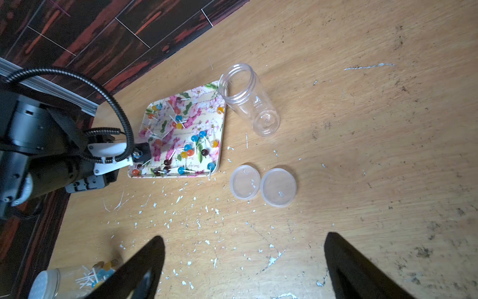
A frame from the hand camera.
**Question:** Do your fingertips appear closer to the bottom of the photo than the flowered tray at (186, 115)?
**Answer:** Yes.

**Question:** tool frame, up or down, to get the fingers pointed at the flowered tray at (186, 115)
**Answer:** Down.

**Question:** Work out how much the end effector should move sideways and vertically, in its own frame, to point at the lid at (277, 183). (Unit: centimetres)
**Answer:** Right by 5.5 centimetres, then down by 7.7 centimetres.

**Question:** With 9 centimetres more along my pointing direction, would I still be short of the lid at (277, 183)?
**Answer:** Yes.

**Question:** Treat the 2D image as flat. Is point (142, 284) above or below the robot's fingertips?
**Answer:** Below.

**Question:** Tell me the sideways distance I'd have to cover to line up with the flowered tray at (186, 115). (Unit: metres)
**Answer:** Left by 0.143 metres.

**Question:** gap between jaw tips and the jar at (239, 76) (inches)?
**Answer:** 7.5 inches.

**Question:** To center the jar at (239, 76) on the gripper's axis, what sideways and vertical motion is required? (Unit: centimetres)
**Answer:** Left by 0.5 centimetres, then up by 6.8 centimetres.

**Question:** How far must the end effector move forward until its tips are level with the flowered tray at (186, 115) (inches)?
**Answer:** 13.7 inches.

